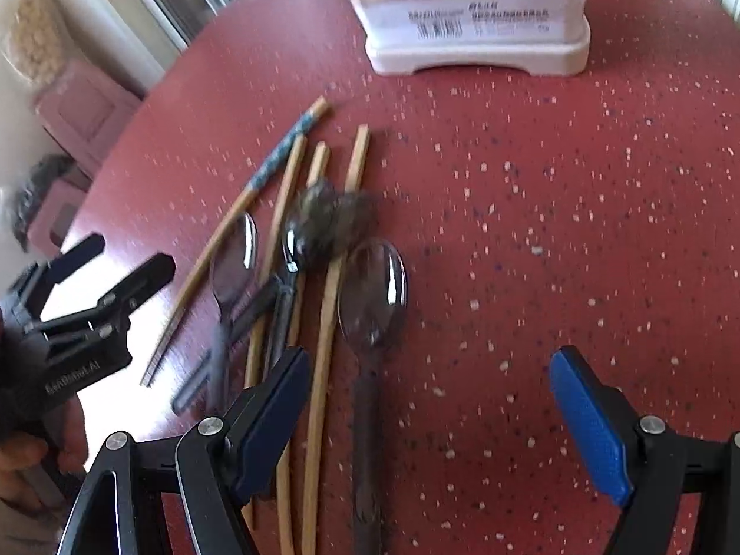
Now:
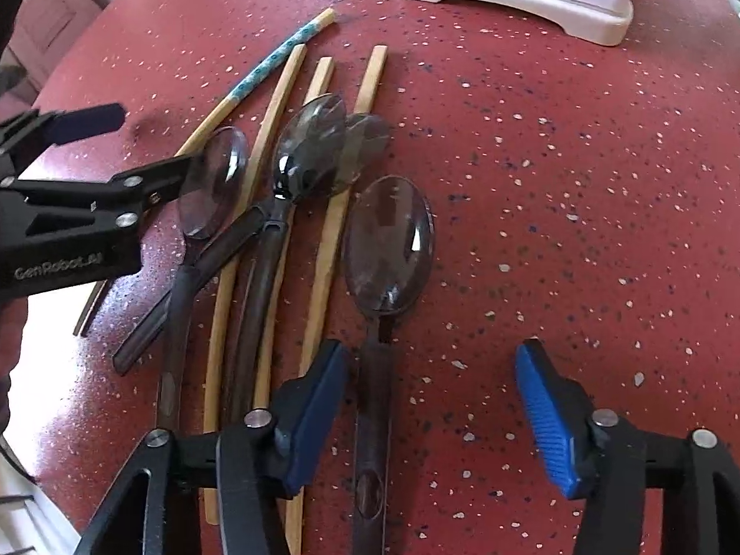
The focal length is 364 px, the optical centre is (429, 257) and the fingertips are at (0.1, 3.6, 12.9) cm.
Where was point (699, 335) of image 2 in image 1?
[686, 343]
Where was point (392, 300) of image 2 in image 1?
[373, 340]
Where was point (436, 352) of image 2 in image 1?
[419, 383]
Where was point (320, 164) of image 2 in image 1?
[319, 237]
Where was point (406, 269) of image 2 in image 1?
[385, 315]
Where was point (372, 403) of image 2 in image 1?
[363, 427]
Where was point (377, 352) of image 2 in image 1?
[367, 385]
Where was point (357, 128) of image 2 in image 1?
[343, 203]
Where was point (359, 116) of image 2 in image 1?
[348, 194]
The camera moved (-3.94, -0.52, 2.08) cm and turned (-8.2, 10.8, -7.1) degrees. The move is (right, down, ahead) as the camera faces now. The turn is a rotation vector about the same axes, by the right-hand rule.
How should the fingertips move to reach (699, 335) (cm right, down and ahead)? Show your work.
In image 1: (686, 343)
Lens distortion: too large to triangulate
Depth ~ 12.4 cm
Right of the camera ~ 11.8 cm
Down from the camera ~ 3.4 cm
From the fingertips = (right, down, depth) - fingertips = (11.8, 3.4, 12.4) - (0.1, 3.6, 12.9) = (11.7, -0.2, -0.5) cm
Is that point where the fingertips would close? no
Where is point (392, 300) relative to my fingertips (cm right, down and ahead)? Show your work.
In image 1: (373, 340)
Lens distortion: small
With the camera's turn undone = (373, 340) rotated by (8.2, -10.8, 7.1) degrees = (295, 277)
Shift in x = 295 - 392 = -97 px
Pixels from centre = 295 - 429 = -134 px
Depth = (focal length * move right - pixels from centre * move ahead) / shift = (364 * (-3.94) - (-134) * 2.08) / (-97) = (-1434.16 - (-278.72)) / (-97) = -1155.44 / (-97) = 11.9 cm
Right of the camera = (x - centre x) * depth / focal length = (392 - 429) * 11.9 / 364 = -1.2 cm
Down from the camera = (y - centre y) * depth / focal length = (300 - 257) * 11.9 / 364 = 1.4 cm
From the fingertips = (right, down, depth) - fingertips = (-1.2, 1.4, 11.9) - (0.1, 3.6, 12.9) = (-1.3, -2.2, -1.0) cm
Is that point where the fingertips would close? no
